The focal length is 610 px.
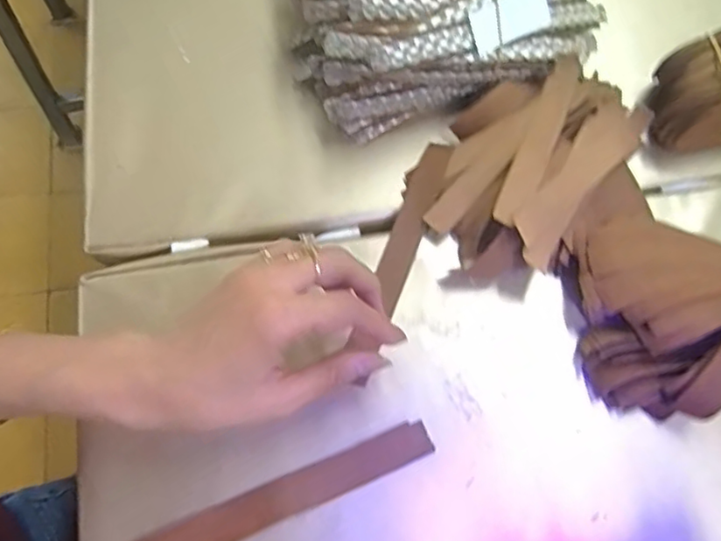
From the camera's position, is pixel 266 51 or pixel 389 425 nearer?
pixel 389 425

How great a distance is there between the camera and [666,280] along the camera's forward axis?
33.0 centimetres

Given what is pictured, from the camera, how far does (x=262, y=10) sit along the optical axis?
0.452 meters

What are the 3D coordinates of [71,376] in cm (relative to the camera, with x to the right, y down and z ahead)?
(-13.8, 5.1, 29.5)

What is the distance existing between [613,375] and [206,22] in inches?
14.30

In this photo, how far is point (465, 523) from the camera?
1.079 ft

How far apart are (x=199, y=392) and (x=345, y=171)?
18.3 cm

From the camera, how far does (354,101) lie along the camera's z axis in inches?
15.29

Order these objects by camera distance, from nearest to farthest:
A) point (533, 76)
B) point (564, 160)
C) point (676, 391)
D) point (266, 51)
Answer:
point (676, 391) < point (564, 160) < point (533, 76) < point (266, 51)

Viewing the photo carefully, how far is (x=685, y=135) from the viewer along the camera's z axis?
1.252 feet

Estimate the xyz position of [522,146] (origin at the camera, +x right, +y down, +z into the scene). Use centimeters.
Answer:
(9.8, -7.5, 36.9)

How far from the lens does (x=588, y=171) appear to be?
0.363 meters

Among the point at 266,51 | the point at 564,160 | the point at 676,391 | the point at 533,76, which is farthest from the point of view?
the point at 266,51

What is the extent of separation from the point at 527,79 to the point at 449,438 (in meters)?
0.235

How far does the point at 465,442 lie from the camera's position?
0.342 metres

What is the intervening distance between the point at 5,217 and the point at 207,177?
940 millimetres

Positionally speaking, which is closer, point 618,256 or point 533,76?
point 618,256

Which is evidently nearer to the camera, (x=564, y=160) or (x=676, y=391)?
(x=676, y=391)

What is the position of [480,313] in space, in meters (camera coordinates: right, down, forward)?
(0.073, 0.026, 0.369)

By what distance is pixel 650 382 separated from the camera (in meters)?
0.334

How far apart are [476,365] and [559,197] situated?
0.110 meters

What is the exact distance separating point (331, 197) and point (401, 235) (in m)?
0.054

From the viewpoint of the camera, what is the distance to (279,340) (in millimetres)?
281
